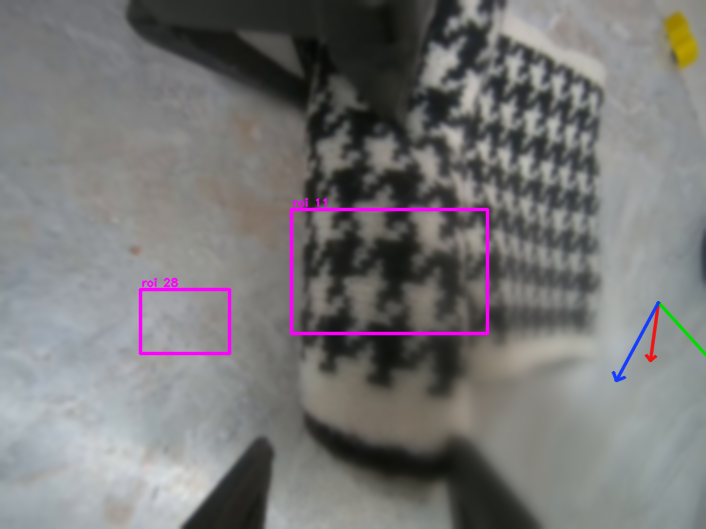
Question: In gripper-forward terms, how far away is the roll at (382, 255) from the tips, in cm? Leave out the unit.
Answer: 3.0

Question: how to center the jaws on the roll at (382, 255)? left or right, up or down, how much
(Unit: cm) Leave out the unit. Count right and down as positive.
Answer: [0.7, -4.9]

